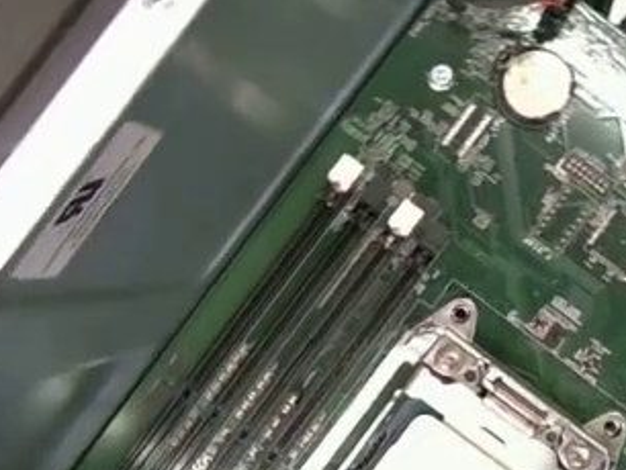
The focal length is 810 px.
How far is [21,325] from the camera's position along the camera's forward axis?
0.147 metres

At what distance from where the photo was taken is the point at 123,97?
0.093 metres

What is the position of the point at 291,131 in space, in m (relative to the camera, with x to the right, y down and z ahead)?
(-0.005, -0.027, 0.217)

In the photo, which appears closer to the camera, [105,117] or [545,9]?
[105,117]

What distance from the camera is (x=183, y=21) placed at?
3.65 inches

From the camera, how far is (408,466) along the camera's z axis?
22.9 cm

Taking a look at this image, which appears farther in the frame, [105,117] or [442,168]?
[442,168]

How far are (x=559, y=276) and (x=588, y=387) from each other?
1.34 inches

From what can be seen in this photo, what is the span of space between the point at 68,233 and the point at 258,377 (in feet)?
0.379

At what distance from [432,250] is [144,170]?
0.324 ft

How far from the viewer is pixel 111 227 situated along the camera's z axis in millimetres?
152

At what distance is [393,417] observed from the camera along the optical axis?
0.759 ft

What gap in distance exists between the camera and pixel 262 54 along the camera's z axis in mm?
159

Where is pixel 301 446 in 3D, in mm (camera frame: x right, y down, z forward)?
(-3, 62, 240)

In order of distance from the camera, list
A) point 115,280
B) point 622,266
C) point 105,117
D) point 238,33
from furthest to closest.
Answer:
point 622,266
point 115,280
point 238,33
point 105,117

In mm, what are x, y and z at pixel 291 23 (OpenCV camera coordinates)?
(-4, -41, 161)

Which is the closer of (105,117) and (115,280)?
(105,117)

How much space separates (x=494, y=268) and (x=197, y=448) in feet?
0.334

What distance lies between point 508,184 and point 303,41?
89 mm

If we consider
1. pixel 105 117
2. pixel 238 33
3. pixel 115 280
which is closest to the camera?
pixel 105 117

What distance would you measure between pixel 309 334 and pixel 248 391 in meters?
0.025

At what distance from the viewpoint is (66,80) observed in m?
0.093

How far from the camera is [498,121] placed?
237mm
